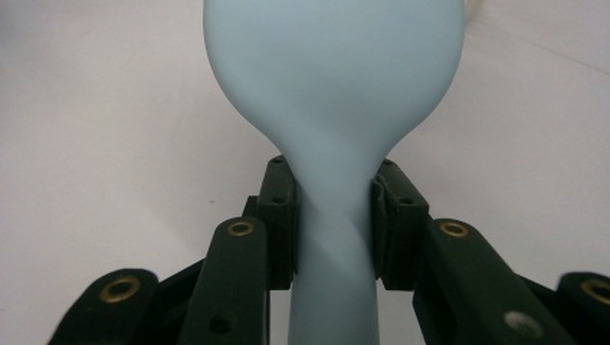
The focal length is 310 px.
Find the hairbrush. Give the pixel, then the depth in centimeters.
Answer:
(331, 108), 6.9 centimeters

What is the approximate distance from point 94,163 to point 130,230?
0.053m

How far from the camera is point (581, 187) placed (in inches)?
6.50

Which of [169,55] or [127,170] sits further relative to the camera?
[169,55]

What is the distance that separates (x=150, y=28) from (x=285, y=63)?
21.9cm

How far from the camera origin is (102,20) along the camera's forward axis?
24.0cm

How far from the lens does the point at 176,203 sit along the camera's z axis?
0.574 ft

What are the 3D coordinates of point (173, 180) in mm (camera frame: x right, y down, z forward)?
(-76, 5, 181)

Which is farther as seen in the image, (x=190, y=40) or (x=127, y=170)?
(x=190, y=40)

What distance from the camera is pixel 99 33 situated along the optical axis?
0.235 meters

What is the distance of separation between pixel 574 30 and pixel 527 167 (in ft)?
0.380

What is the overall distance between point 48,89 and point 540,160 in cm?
31.6

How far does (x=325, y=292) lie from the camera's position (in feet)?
0.237

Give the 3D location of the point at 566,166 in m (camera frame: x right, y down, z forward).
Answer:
(0.144, -0.003, 0.171)

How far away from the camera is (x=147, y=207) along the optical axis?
0.175m

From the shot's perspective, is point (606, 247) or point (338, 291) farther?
point (606, 247)

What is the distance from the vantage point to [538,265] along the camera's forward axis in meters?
0.151

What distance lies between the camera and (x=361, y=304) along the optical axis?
73mm
